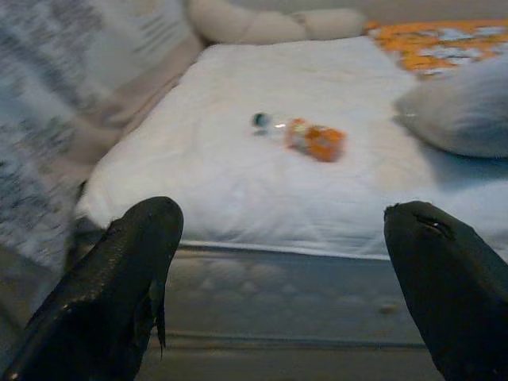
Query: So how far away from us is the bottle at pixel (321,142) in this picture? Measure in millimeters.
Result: Maybe 551 mm.
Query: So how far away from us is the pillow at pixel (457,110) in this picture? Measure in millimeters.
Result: Maybe 457 mm.
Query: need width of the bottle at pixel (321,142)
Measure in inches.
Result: Roughly 2.1 in.
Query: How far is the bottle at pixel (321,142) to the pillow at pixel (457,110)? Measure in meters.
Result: They're about 0.199 m apart.
